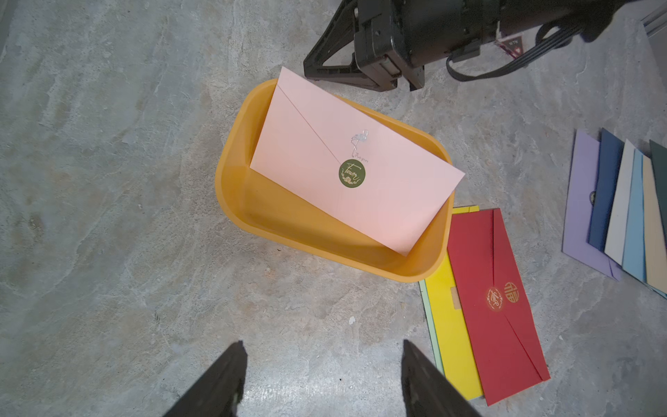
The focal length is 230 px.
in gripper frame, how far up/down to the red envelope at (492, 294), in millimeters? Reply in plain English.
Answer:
The up/down move of the end effector in its own frame that lines it up with the red envelope at (492, 294) is 140 mm down.
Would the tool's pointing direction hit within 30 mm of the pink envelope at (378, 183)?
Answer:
no
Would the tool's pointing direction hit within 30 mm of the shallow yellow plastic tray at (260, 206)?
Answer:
no
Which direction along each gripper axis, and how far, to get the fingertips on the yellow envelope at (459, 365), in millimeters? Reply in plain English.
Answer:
The gripper should go 166 mm right, 195 mm down and 116 mm forward.
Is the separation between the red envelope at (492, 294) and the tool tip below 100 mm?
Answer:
no
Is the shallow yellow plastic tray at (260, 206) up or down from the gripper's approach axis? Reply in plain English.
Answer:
Shift down.
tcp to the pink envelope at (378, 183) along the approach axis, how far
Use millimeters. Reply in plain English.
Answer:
Still 188 mm.
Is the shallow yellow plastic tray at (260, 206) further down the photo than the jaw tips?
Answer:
No.
